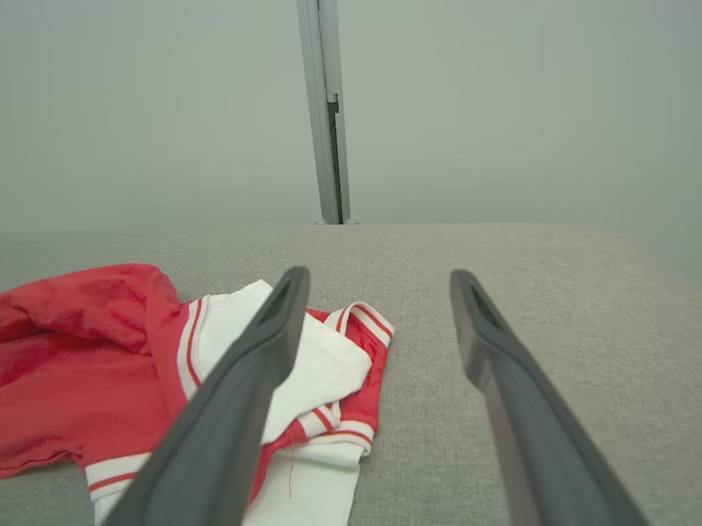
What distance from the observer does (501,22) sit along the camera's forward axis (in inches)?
22.39

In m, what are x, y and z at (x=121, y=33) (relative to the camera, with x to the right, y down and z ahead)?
(-0.419, -0.420, 0.666)

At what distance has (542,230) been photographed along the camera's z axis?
1.428ft

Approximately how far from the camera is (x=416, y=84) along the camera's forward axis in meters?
0.64

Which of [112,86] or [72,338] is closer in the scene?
[72,338]

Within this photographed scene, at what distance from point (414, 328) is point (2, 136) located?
101.1cm

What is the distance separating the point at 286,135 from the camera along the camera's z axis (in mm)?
718

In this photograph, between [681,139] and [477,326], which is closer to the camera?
[477,326]

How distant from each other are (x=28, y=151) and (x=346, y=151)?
2.303 feet

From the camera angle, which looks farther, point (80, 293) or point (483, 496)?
point (80, 293)

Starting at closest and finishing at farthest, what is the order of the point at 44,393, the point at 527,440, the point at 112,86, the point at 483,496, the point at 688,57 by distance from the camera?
the point at 527,440 → the point at 483,496 → the point at 44,393 → the point at 688,57 → the point at 112,86

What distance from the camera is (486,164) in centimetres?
68.9

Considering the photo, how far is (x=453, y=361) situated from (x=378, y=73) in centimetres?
57.0

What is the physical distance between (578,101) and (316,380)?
68.6 centimetres

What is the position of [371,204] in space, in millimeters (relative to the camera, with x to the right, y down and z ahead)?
(43, -126, 768)

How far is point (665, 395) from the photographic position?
212mm

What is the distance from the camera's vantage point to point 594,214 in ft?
2.30

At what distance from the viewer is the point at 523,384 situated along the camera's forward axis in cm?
6.8

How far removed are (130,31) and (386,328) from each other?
74.9cm

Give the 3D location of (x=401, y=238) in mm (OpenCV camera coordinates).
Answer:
(62, -31, 433)

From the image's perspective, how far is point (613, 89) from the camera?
23.02 inches

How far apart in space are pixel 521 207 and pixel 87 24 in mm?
900

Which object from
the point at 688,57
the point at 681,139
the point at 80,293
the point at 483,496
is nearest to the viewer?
the point at 483,496
